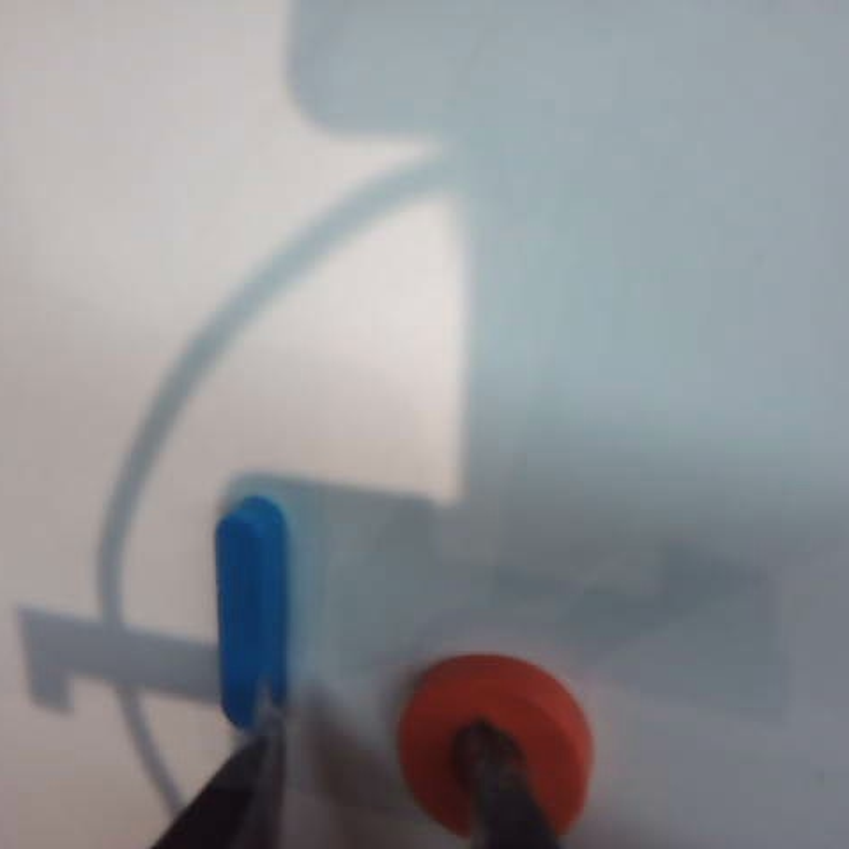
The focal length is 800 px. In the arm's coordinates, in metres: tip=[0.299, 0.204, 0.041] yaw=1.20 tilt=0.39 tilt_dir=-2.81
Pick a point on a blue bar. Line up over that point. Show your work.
Blue bar: at (250, 607)
Spot straight below the gripper: (387, 718)
Offset right in the picture ≈ -0.018 m
Offset up in the picture ≈ 0.012 m
Picture right, in the arm's axes = (cos(yaw), sin(yaw)) = (cos(1.20), sin(1.20)) = (0.362, 0.932)
Picture up, in the arm's axes = (-sin(yaw), cos(yaw)) = (-0.932, 0.362)
Move = offset right × picture right + offset up × picture up = -0.018 × (0.362, 0.932) + 0.012 × (-0.932, 0.362) = (-0.018, -0.012) m
Goal = tip + move = (0.299, 0.204) + (-0.018, -0.012) = (0.281, 0.192) m
Length of the move = √((-0.018)² + (-0.012)²) = 0.022 m
Lined up before the move (within 0.02 m)? 0.022 ≥ 0.02, so no
